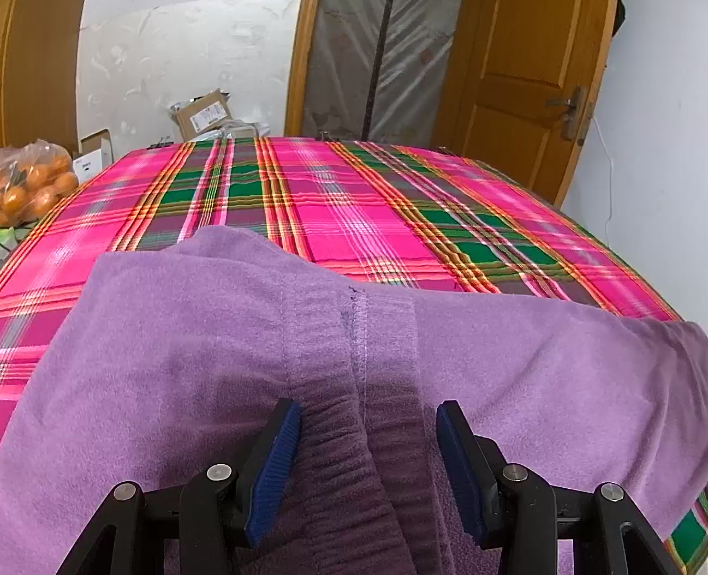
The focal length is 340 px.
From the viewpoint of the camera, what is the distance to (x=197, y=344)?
130mm

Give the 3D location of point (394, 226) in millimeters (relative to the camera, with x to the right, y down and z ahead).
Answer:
(37, -57, 306)

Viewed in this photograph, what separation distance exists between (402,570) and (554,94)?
1.25 metres

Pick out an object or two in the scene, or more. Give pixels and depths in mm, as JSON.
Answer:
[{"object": "purple fleece trousers", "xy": [201, 360], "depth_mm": 124}]

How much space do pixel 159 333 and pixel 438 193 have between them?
0.37m

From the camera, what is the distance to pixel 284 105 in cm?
124.2

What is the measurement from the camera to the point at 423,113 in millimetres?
1679

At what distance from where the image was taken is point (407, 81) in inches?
61.04

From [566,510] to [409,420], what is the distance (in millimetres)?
68

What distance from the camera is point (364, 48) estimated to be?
1.40 meters

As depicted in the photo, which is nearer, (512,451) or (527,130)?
(512,451)

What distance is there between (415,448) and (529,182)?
3.856 feet

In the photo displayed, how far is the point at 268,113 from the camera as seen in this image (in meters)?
1.24

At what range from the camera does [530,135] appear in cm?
99.2

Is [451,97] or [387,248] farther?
[451,97]

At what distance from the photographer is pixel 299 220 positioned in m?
0.29

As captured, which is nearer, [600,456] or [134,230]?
[600,456]

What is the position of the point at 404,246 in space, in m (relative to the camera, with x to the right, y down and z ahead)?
(0.041, -0.034, 0.274)
